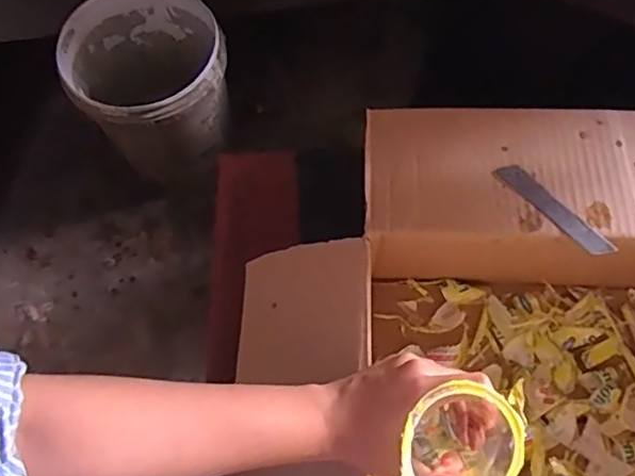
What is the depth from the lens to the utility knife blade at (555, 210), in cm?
46.6
